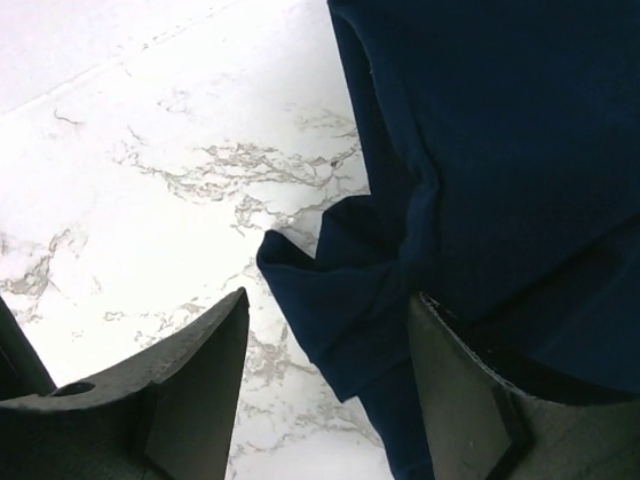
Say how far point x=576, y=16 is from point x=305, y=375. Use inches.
7.3 in
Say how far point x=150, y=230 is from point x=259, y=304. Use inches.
2.4 in
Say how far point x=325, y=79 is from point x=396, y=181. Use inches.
2.0 in
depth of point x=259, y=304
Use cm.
21.1 cm
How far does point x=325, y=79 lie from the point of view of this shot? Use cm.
18.0 cm
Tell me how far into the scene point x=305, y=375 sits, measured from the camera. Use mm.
218 mm
